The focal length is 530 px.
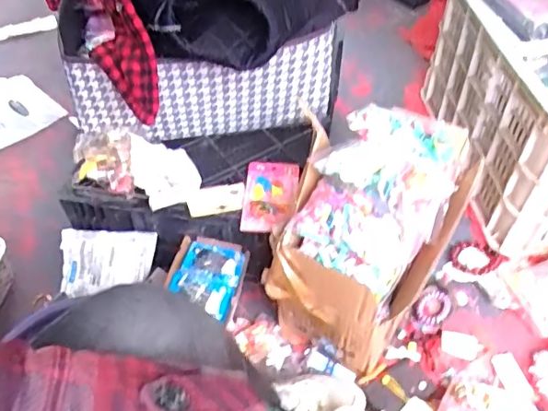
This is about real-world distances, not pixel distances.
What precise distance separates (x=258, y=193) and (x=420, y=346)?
0.35 meters

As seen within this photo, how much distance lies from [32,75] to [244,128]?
76.8 centimetres

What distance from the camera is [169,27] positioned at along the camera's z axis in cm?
65.9

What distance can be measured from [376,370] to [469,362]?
14.5cm

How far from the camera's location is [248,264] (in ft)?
2.70

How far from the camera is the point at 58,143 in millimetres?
1121

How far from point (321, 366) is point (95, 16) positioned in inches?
27.75

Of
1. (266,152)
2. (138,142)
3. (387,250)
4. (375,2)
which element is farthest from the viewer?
(375,2)

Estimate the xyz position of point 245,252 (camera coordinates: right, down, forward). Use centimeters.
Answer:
(-4.5, 7.3, 82.7)

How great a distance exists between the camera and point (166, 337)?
354 millimetres

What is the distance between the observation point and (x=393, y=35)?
1.53 meters

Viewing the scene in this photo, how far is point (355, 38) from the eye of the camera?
1.46 meters

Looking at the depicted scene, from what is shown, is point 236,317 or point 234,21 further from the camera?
point 236,317

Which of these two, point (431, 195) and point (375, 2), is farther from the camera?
point (375, 2)

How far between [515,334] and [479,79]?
1.464ft

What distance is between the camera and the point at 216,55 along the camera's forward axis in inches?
27.74

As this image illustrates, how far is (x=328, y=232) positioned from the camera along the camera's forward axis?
64.8cm

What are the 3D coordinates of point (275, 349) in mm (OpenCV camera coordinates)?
(3, 226, 832)

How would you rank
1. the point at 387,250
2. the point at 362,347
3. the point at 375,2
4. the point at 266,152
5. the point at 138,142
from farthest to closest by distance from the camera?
the point at 375,2 > the point at 266,152 > the point at 138,142 > the point at 362,347 > the point at 387,250

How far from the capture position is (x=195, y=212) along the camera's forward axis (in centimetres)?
78.5

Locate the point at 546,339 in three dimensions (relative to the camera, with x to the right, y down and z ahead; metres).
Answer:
(0.426, 0.210, 0.853)

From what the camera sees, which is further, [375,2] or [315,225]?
[375,2]

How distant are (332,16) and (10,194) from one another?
2.426 feet
